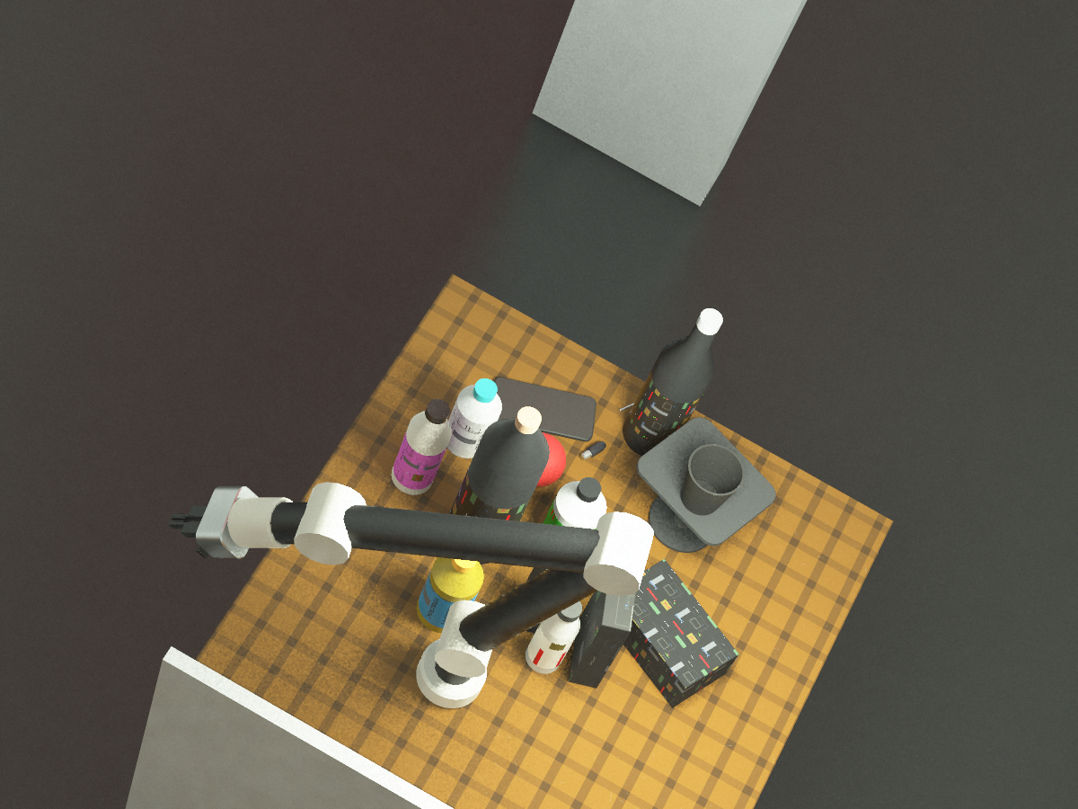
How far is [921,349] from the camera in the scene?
15.753 feet

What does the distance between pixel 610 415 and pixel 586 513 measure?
264 mm

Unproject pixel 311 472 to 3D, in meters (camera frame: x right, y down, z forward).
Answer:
(-0.394, 0.117, 4.359)

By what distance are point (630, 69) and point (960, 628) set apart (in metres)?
1.184

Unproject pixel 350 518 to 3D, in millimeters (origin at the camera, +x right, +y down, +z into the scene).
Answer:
(-216, 130, 2892)

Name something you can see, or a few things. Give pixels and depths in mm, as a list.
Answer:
- plug (593,450): 3424 mm
- phone (552,407): 3452 mm

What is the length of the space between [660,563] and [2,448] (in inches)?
56.22

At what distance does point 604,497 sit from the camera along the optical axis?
10.772 feet

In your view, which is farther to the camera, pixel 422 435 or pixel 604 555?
pixel 422 435

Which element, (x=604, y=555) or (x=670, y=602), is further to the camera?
(x=670, y=602)

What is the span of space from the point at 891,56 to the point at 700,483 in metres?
2.098

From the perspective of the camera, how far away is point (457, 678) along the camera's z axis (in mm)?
3157

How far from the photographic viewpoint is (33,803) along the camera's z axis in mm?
3944

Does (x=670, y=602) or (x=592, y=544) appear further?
(x=670, y=602)

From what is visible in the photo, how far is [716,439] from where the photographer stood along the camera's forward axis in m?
3.349

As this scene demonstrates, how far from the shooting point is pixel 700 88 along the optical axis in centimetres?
460.6

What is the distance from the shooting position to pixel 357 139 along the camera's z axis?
4.744 m

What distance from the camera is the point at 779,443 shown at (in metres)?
4.616
